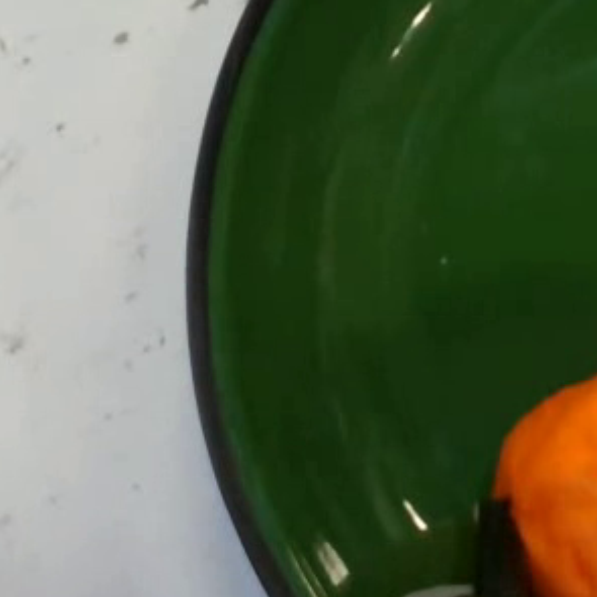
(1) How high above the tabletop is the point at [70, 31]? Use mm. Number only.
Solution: 0
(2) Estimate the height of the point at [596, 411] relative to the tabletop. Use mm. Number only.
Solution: 47
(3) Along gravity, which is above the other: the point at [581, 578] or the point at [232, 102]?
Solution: point at [581, 578]
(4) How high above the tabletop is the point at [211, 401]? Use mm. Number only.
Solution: 30
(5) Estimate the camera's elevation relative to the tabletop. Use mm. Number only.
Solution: 231
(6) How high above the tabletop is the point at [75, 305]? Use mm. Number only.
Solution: 0
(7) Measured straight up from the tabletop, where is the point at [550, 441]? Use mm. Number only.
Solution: 46
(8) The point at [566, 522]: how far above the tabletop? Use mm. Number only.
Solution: 53
